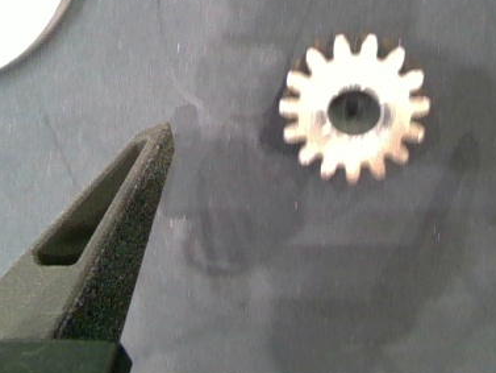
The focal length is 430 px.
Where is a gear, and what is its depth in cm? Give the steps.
Pixel: (355, 108)
Opposite edges: (342, 164), (369, 34)
Span in the image = √((369 - 342)² + (164 - 34)²) = 133 px
Physical span ≈ 3.8 cm
Depth = focal length · physical span / span in the image = 430 · 3.8 / 133 = 12.3 cm
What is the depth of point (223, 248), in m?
0.17
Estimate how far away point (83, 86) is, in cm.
14.8
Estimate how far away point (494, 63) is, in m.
0.14
